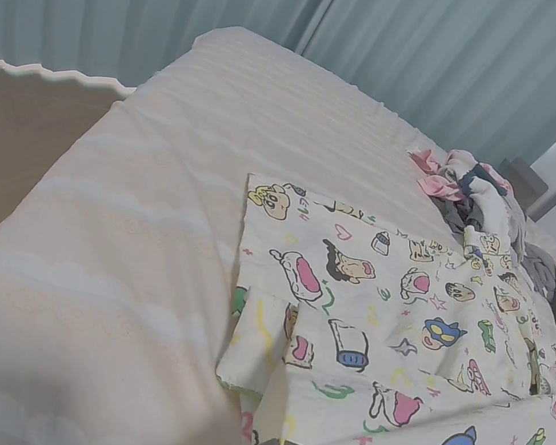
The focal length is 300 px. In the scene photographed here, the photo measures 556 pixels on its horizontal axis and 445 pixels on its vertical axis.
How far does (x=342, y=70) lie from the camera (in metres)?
1.28

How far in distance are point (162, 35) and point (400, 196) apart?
1.20 m

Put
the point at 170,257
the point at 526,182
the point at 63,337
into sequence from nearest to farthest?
the point at 63,337, the point at 170,257, the point at 526,182

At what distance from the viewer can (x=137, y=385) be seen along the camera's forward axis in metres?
0.11

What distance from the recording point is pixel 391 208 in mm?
415

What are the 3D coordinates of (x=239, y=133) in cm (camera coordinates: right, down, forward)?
(-4.6, -10.8, 36.3)

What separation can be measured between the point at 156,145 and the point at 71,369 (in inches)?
8.36

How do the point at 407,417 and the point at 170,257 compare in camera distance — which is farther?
the point at 170,257

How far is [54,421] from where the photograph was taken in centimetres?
8.7

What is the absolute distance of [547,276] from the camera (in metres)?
0.64

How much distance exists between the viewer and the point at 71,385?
102 millimetres

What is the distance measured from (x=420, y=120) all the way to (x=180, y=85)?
1.43m

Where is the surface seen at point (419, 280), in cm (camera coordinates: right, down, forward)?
(14.9, 5.6, 28.9)

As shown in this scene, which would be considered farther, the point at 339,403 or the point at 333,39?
the point at 333,39

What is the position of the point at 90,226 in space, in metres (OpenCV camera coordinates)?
(-0.120, -0.002, 0.173)

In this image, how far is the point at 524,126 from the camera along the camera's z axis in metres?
1.51

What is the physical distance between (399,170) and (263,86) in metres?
0.31

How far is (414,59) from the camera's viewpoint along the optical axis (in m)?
1.26

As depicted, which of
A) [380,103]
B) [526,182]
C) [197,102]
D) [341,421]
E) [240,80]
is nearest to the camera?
[341,421]

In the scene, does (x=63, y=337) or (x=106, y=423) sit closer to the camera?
(x=106, y=423)

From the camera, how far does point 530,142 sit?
1.59 meters

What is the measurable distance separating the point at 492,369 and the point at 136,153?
43.2 cm

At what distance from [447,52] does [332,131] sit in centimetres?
116.0
